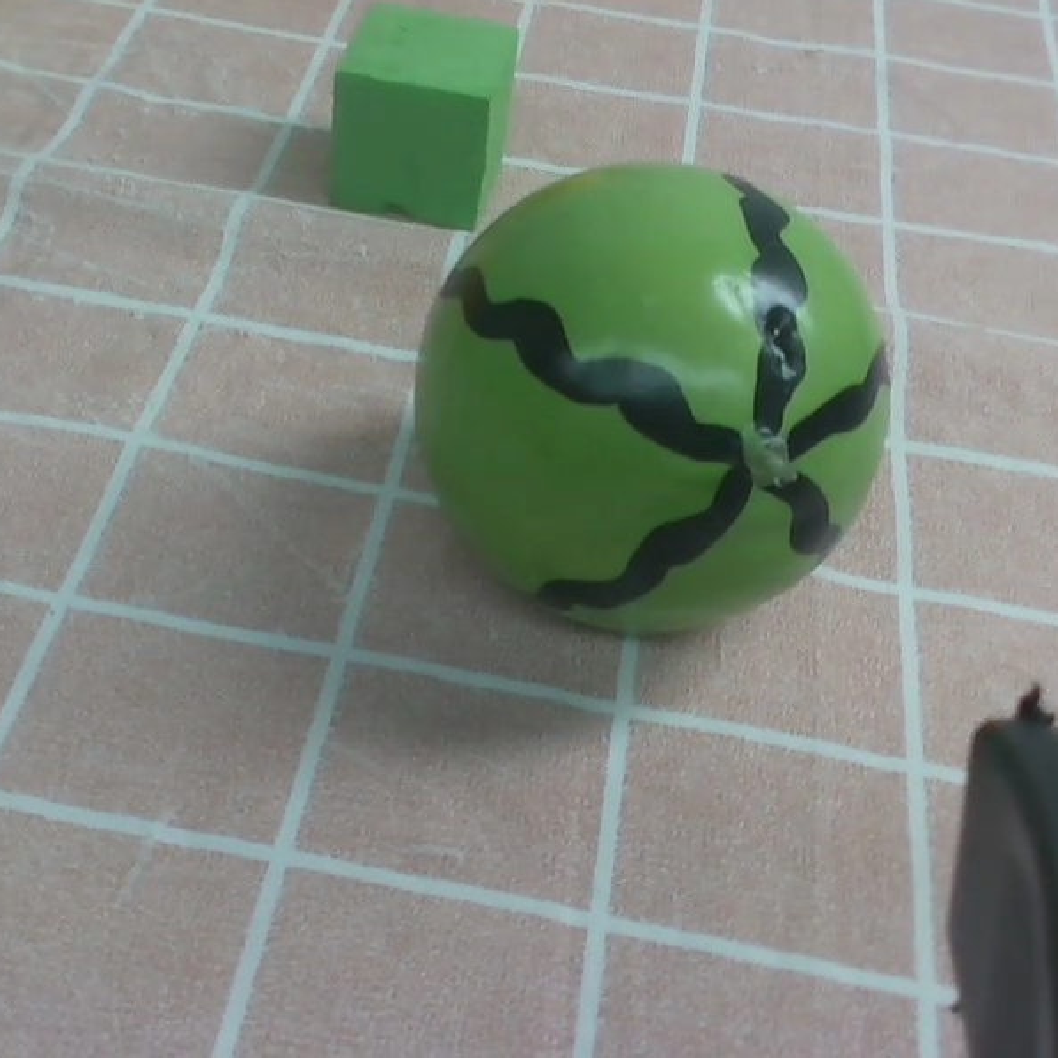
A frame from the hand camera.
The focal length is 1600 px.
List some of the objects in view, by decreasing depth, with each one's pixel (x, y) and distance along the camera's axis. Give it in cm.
green cube block: [422, 105], 34.2 cm
green toy watermelon: [651, 397], 22.7 cm

